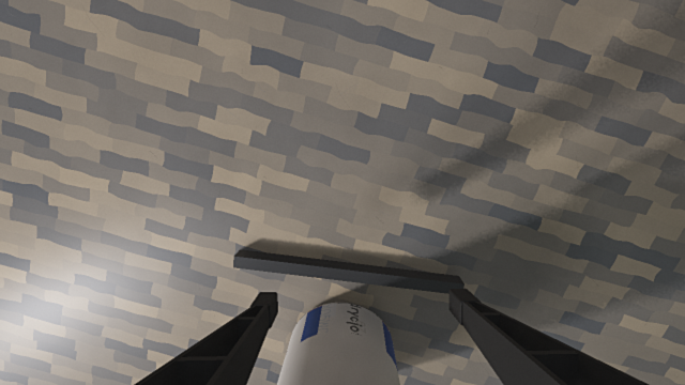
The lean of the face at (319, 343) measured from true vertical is 0 degrees.
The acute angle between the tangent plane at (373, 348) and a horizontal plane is 90 degrees.
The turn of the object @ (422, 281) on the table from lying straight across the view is 6 degrees.
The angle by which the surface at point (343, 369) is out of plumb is 0 degrees.
